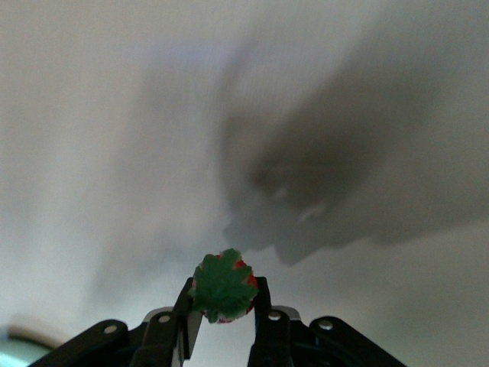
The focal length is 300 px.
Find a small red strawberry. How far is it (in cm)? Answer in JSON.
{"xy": [223, 290], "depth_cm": 13.3}
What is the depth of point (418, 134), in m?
0.121
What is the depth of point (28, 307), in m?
0.303
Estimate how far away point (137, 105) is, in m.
0.147
